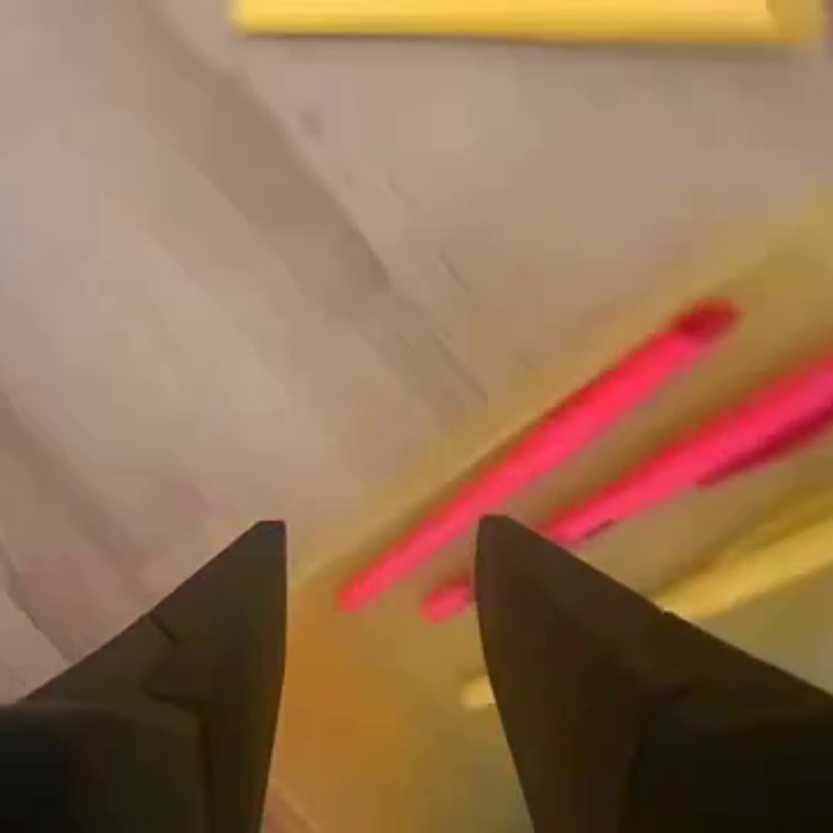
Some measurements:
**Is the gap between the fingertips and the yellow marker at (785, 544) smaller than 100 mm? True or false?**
False

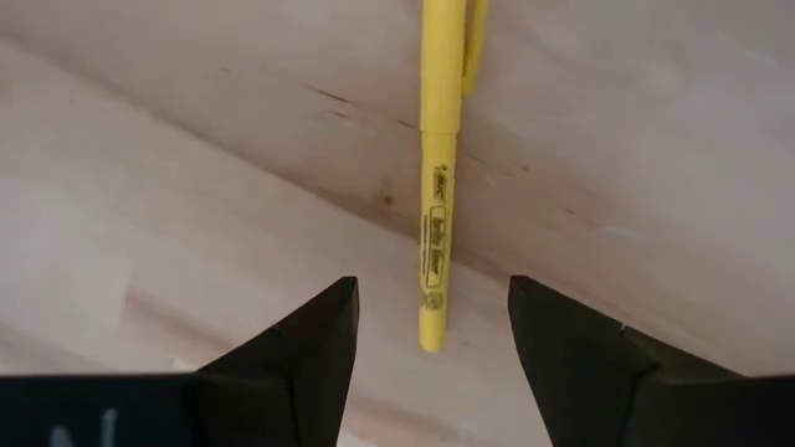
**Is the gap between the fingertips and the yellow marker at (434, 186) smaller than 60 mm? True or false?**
True

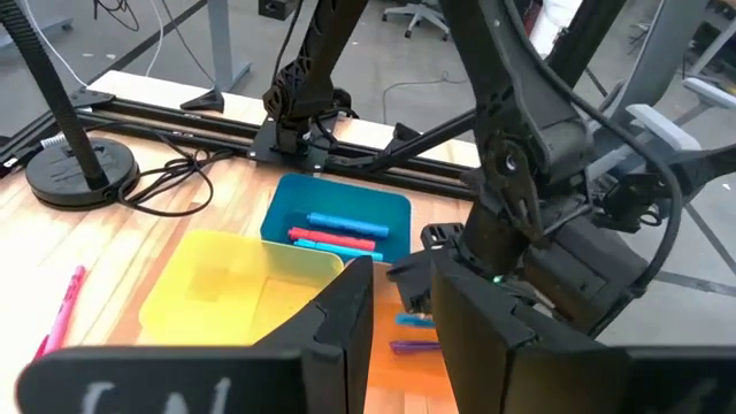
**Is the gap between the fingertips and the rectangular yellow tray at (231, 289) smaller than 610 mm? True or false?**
True

